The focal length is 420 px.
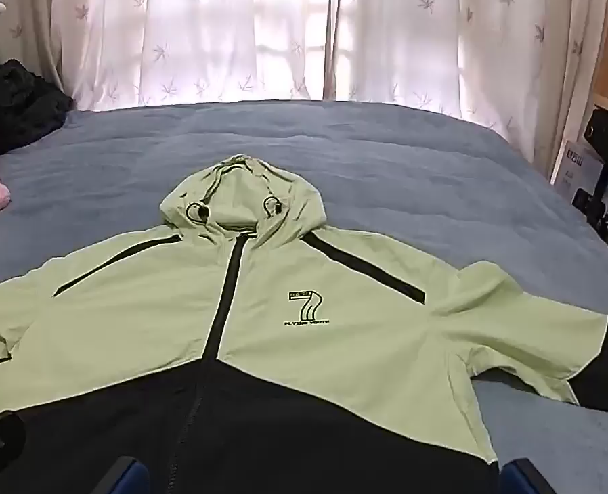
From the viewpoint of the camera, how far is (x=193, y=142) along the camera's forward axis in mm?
994

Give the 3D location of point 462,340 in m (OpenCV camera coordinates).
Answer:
(0.179, 0.101, 0.435)

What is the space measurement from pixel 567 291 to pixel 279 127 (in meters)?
0.820

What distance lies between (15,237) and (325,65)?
1.127 meters

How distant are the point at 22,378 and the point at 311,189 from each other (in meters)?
0.543

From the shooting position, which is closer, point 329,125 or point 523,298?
point 523,298

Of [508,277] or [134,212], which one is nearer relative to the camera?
[508,277]

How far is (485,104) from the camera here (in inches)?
52.40

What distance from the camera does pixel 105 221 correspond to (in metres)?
0.675

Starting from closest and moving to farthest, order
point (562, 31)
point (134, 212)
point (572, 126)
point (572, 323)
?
point (572, 323) → point (134, 212) → point (562, 31) → point (572, 126)

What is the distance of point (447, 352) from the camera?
42.0cm

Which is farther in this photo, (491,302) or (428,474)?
(491,302)

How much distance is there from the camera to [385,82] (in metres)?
1.381

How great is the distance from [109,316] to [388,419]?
34.6 cm

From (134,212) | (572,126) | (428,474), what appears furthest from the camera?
(572,126)

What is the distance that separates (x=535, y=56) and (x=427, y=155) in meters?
0.639

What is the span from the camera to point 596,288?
0.570 m

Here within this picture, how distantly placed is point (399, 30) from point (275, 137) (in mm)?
651

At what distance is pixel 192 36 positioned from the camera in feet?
4.296

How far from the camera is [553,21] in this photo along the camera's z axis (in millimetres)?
1055

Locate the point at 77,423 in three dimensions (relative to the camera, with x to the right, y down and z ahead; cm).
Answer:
(-21.9, 15.4, 32.4)

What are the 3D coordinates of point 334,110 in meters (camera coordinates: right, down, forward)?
(0.092, -0.441, 1.276)

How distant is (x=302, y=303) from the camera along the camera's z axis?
19.52 inches
